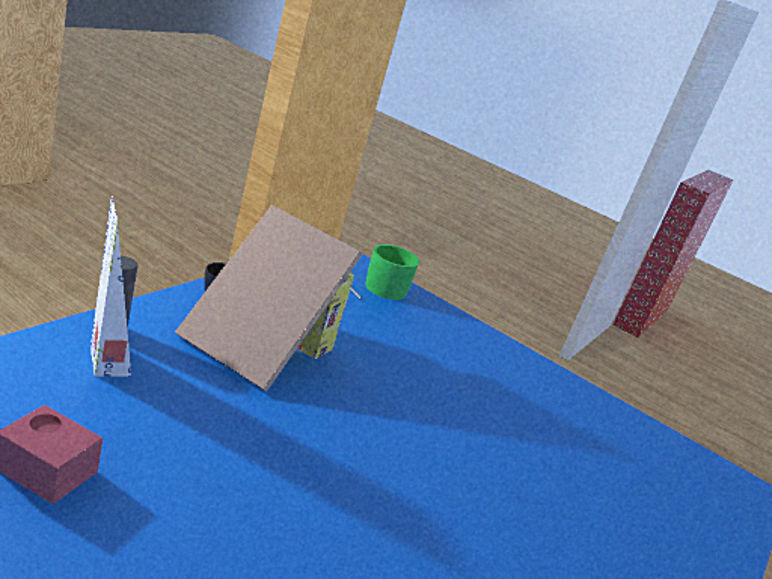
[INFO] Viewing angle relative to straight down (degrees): 65
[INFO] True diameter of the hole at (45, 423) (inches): 1.0
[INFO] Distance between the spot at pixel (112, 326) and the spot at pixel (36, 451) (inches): 6.9
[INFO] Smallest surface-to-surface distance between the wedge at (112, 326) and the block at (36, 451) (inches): 4.3
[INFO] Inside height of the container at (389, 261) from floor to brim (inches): 2.0
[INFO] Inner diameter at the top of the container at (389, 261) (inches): 2.5
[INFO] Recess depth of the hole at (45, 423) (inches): 0.2
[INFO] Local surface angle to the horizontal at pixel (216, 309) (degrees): 46
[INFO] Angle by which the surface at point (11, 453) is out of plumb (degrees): 0
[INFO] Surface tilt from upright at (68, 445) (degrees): 90
